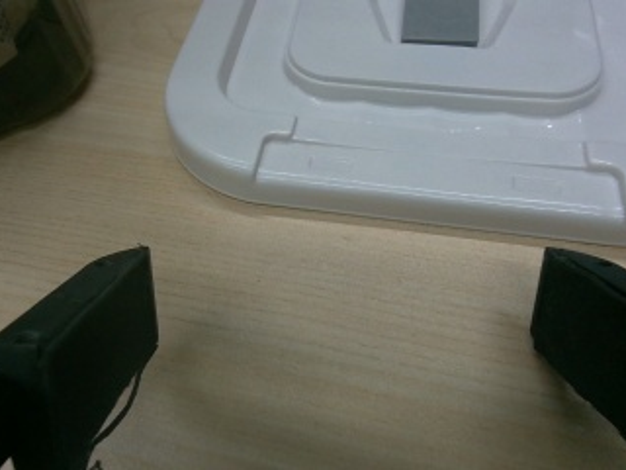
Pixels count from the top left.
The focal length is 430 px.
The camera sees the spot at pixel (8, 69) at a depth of 13.3 cm.
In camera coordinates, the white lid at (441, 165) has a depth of 11.6 cm.
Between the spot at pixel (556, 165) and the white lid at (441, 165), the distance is 3.0 cm.
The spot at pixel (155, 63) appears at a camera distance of 15.9 cm.
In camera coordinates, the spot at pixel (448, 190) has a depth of 11.2 cm.
